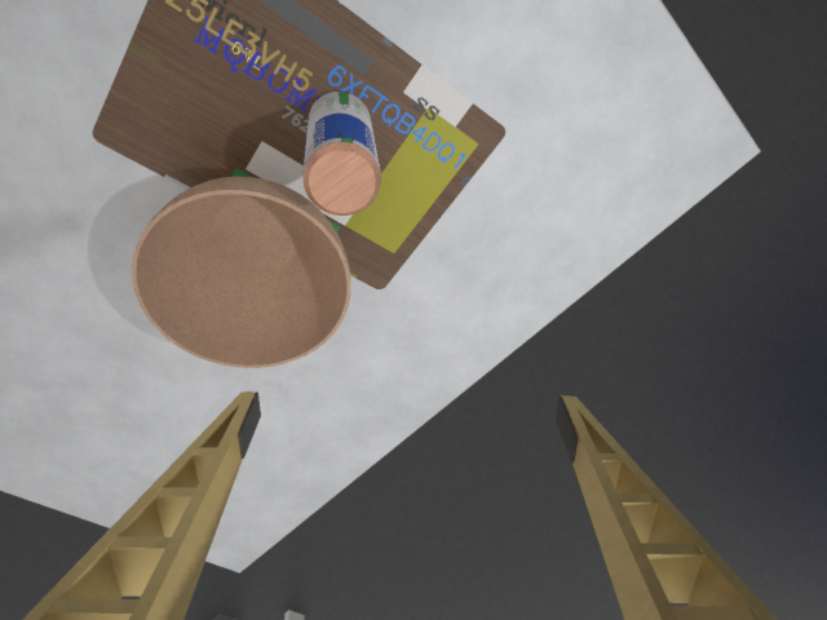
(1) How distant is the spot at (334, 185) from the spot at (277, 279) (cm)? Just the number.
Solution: 20.4
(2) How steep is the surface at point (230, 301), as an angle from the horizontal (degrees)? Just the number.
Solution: 54
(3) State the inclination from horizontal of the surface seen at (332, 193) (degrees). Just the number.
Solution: 0
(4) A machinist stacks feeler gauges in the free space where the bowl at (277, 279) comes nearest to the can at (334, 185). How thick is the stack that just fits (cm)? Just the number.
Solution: 2.3
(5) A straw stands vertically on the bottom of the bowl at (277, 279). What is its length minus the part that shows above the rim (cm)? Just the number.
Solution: 9.0
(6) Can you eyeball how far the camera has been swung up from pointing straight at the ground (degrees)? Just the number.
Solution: 36
